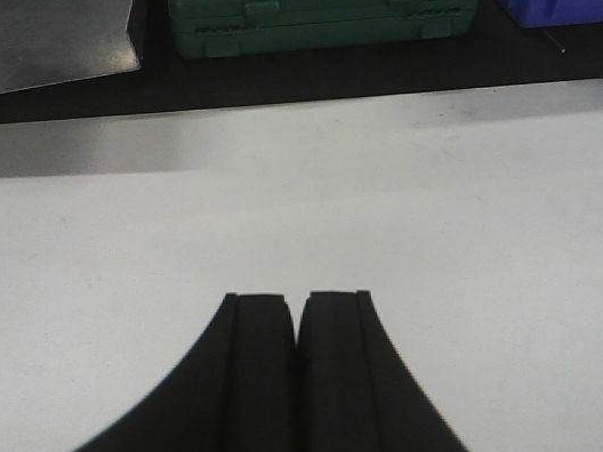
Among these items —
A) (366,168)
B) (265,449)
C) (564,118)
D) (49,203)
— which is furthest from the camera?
(564,118)

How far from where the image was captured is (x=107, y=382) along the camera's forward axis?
402 millimetres

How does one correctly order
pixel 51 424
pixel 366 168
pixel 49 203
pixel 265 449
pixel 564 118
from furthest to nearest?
pixel 564 118 → pixel 366 168 → pixel 49 203 → pixel 51 424 → pixel 265 449

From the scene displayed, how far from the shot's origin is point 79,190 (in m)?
0.528

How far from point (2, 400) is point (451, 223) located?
0.378 m

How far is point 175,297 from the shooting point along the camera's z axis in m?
0.451

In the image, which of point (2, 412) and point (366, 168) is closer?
point (2, 412)

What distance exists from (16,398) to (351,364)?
1.230 ft

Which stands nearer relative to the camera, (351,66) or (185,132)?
(185,132)

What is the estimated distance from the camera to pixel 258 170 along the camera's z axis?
1.816 ft

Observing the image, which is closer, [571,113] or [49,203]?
[49,203]

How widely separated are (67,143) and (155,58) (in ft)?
0.433

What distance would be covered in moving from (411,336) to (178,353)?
0.173m

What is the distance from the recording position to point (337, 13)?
1.977ft

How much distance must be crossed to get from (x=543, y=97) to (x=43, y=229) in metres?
0.546

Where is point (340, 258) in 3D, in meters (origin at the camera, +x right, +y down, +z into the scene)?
(0.033, 0.028, 0.482)

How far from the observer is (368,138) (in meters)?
0.591

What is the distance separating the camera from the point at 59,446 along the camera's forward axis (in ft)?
1.219

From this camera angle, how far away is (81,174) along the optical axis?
54.3cm

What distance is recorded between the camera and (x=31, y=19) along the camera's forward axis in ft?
1.978

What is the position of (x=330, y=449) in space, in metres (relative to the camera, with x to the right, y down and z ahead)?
(0.004, 0.028, 0.073)

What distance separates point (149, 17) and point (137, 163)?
0.197 metres

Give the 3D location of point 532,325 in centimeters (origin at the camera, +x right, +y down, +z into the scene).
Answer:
(17.7, 7.6, 44.2)
